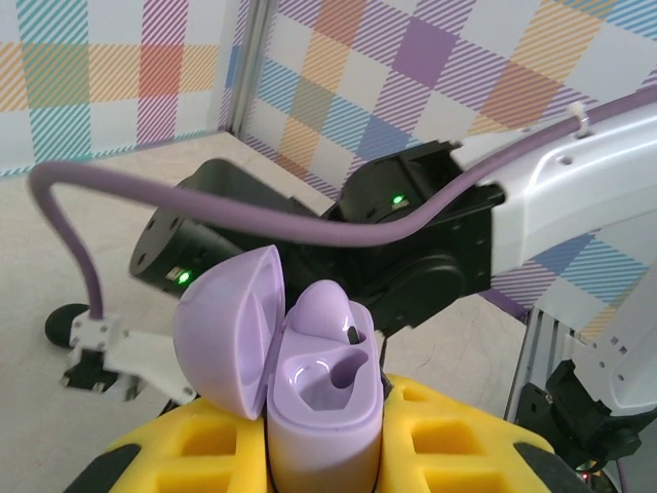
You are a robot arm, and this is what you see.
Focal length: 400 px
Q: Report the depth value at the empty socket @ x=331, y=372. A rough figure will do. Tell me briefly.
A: 0.08 metres or so.
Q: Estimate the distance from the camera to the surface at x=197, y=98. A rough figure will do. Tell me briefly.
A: About 0.81 metres from the camera.
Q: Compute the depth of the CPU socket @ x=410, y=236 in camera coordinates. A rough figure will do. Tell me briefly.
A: No CPU socket in view, so I can't say.
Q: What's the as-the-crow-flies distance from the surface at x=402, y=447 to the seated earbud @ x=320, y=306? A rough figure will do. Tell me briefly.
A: roughly 0.03 metres
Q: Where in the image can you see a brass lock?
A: I don't see a brass lock.
